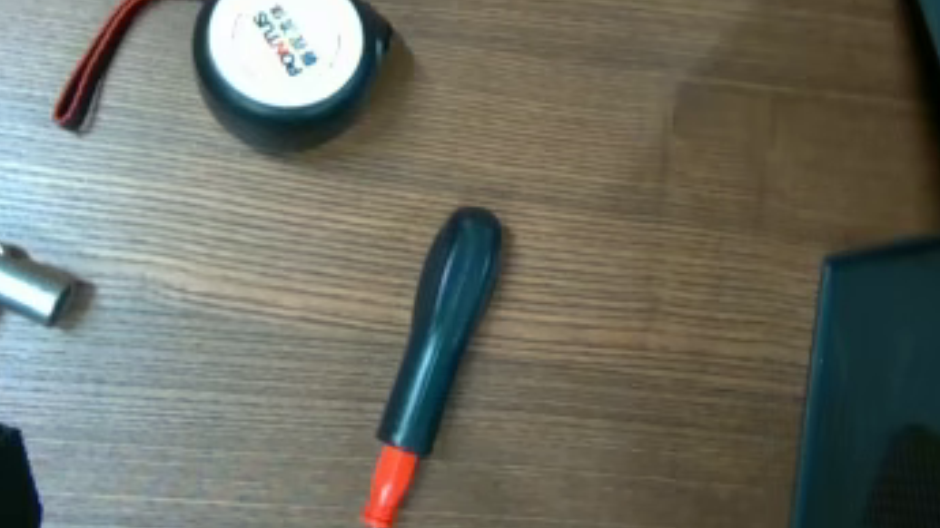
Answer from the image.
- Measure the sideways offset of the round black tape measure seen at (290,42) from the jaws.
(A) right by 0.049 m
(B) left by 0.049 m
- (B) left by 0.049 m
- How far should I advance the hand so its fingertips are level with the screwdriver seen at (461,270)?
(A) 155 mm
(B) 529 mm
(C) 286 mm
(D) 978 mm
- (A) 155 mm
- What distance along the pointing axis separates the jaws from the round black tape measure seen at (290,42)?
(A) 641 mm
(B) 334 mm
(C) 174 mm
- (C) 174 mm
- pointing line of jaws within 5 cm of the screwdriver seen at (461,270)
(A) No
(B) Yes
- (A) No
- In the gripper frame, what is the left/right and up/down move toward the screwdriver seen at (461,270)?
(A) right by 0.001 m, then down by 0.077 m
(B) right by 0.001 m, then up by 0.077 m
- (A) right by 0.001 m, then down by 0.077 m
